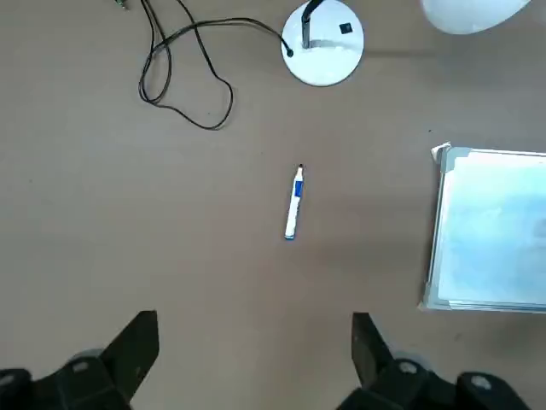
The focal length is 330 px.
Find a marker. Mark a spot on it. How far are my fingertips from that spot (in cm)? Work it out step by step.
Where the fingertips would meet: pixel (256, 317), depth ≈ 15.6 cm
Marker: pixel (293, 202), depth ≈ 59.4 cm
Forward = object depth - fingertip depth = 59.4 - 15.6 = 43.8 cm
Right of the fingertips ≈ 4.1 cm
Down from the fingertips ≈ -6.4 cm
Distance = √(forward² + right² + down²) = √(43.8² + 4.1² + (-6.4)²) = 44.5 cm
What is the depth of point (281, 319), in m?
0.626
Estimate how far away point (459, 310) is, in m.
0.623
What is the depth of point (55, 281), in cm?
61.7
